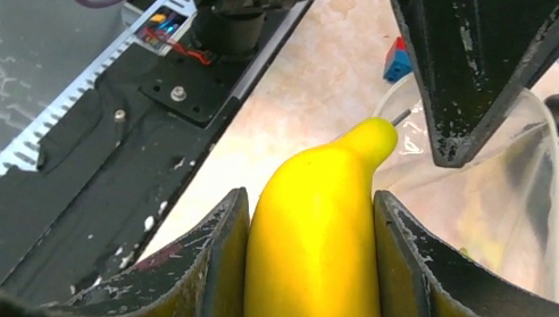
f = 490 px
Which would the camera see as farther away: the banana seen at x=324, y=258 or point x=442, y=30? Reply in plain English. It would be point x=442, y=30.
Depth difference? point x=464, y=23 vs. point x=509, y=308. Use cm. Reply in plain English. Around 9.3 centimetres deeper.
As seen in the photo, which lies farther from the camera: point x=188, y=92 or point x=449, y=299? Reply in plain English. I think point x=188, y=92.
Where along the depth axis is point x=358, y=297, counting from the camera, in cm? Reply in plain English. It's roughly 11.5 centimetres from the lens.
